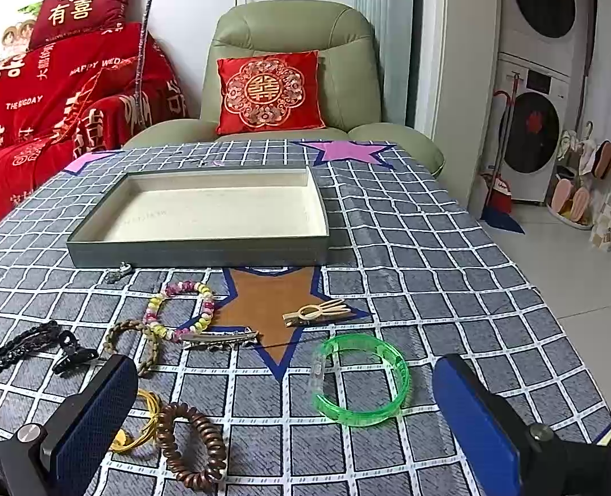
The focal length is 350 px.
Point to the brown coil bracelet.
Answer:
(194,445)

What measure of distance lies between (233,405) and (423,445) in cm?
13.5

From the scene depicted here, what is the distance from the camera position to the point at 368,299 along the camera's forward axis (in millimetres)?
328

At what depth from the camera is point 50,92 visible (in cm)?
140.4

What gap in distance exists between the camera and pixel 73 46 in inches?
53.73

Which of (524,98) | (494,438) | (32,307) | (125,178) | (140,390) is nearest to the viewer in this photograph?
(494,438)

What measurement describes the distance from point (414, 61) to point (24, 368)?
1682mm

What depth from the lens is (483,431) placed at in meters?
0.072

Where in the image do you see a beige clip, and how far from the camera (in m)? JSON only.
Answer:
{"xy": [319, 312], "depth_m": 0.292}

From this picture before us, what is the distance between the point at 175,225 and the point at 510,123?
1705 millimetres

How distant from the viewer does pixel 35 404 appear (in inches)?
7.62

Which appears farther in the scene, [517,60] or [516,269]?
[517,60]

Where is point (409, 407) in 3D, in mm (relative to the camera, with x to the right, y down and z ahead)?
(77, 114, 228)

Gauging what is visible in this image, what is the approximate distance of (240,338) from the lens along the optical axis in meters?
0.273

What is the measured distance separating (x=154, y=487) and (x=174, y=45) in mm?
2120

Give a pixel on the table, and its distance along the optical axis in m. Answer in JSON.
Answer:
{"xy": [464, 269], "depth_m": 0.376}

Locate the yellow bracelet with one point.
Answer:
(140, 430)

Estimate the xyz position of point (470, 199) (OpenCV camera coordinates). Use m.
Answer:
(0.850, -0.253, 1.642)

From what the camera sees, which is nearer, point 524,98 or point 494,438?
point 494,438

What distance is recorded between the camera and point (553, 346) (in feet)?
0.869

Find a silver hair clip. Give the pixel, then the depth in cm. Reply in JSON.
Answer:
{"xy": [219, 340], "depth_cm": 26.8}

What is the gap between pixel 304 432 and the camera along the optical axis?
0.210 meters

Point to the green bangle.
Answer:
(361, 385)
